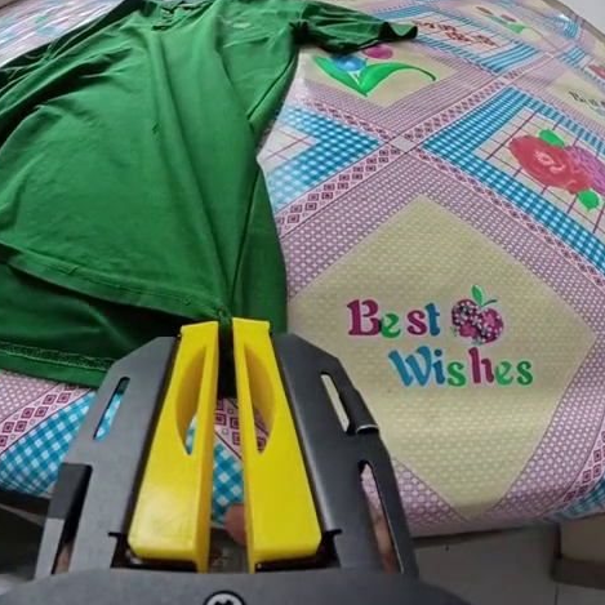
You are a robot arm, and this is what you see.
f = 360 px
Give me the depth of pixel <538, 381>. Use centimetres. Around 22.8 centimetres.
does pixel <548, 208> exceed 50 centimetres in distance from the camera Nope.
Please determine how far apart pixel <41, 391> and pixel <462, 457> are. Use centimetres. Around 27.7 centimetres.
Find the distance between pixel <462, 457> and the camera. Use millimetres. Around 197 millimetres.
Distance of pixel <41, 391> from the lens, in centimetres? Around 20.1 centimetres.
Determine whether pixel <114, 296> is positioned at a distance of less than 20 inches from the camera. Yep.
